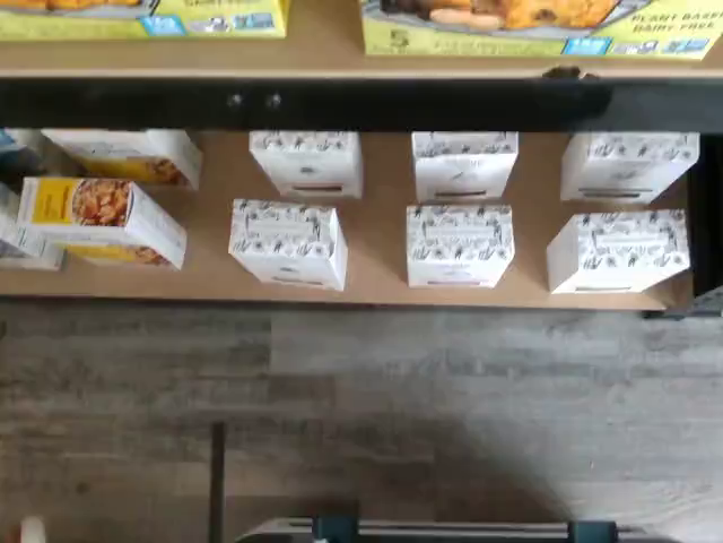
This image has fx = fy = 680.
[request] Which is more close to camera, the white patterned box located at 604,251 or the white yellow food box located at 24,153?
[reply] the white patterned box
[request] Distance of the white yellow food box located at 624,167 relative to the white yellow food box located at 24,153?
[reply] About 754 millimetres.
